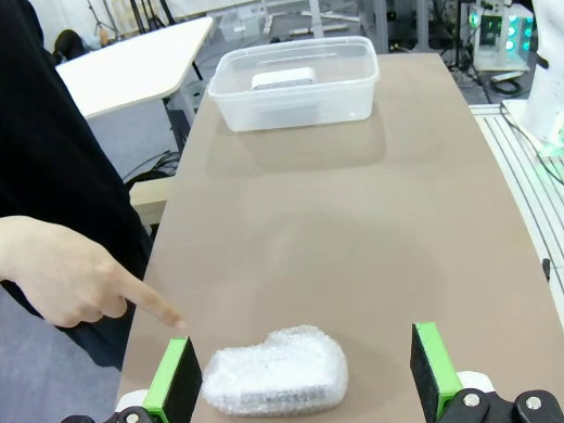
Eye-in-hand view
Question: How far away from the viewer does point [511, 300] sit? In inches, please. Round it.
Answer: Around 18 in.

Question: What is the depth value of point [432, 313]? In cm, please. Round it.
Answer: I'd estimate 47 cm.

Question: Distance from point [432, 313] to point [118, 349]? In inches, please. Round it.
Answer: The distance is about 27 in.

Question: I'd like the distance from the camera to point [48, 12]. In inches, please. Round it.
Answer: Its depth is about 147 in.

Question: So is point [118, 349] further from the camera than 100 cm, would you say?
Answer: No

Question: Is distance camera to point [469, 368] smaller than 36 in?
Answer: Yes

